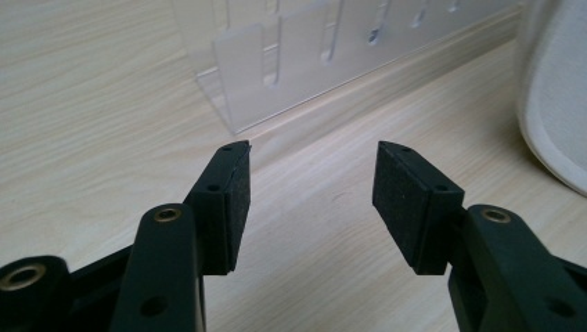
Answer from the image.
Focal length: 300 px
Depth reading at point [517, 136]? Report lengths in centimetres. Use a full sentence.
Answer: Point [517, 136] has a depth from the camera of 19.6 centimeters.
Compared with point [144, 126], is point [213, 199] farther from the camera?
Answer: no
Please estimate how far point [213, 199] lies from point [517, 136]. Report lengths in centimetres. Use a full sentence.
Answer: Between point [213, 199] and point [517, 136], the distance is 20.8 centimeters.
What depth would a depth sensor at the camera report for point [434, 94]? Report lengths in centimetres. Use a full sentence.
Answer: The distance between the camera and point [434, 94] comes out to 21.6 centimeters.
